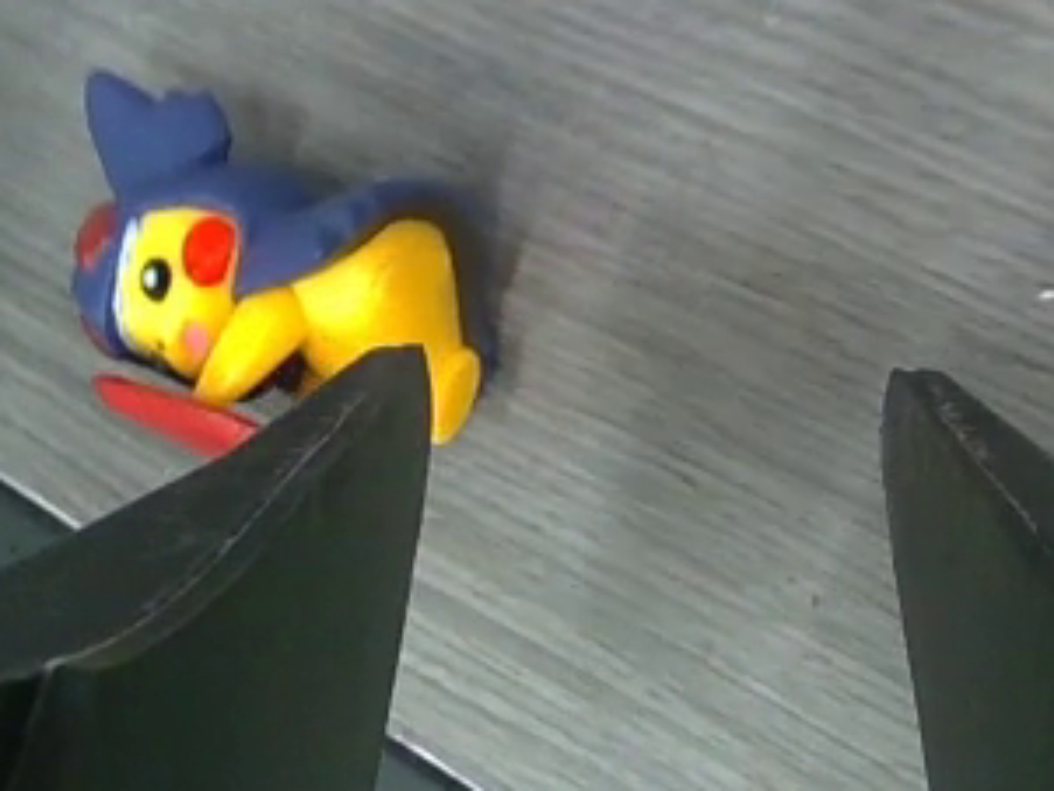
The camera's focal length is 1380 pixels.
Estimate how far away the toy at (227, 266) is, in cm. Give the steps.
Real size ≈ 5.5 cm
Edge pixels: (73, 255), (464, 283)
Apparent size = √((464 - 73)² + (283 - 255)²) = 392 px
Depth = focal length × real size / apparent size = 1380 × 5.5 / 392 = 19.4 cm
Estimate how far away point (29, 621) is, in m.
0.07
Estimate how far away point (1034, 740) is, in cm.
8.8
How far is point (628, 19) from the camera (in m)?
0.20
